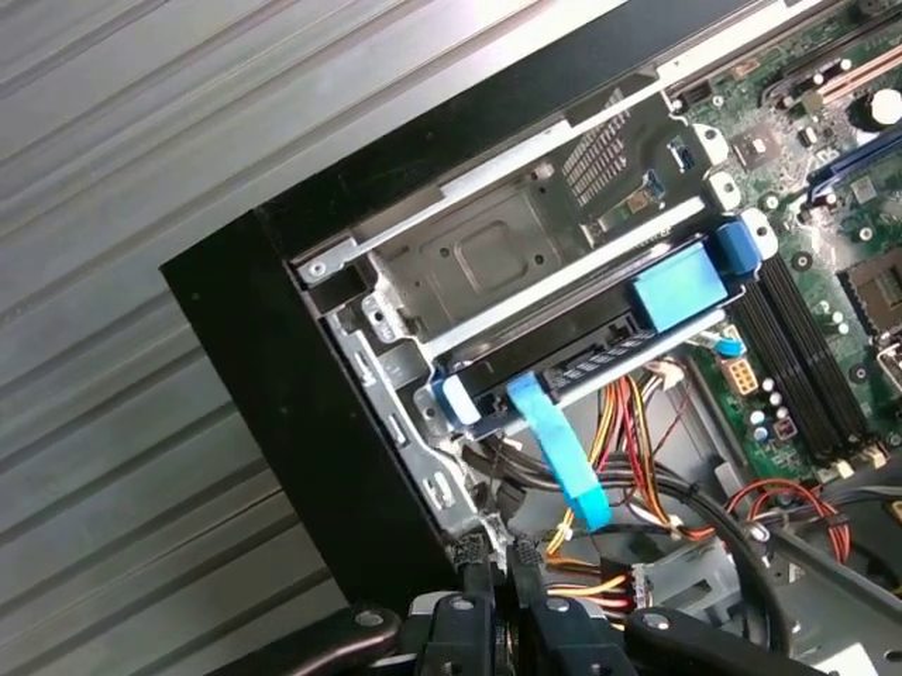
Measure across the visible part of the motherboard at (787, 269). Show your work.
Actual span: about 26.2 cm
Opposite edges: (787, 37), (787, 478)
Span in the image = 478 - 37 = 441 px
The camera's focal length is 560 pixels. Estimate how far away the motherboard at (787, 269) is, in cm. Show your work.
Distance from the camera = focal length * actual span / span in the image = 560 * 26.2 / 441 = 33.3 cm
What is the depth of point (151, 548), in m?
0.354
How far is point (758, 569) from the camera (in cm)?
25.5
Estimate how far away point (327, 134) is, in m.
0.343
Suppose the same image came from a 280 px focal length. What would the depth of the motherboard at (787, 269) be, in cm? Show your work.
Distance from the camera = focal length * actual span / span in the image = 280 * 26.2 / 441 = 16.6 cm
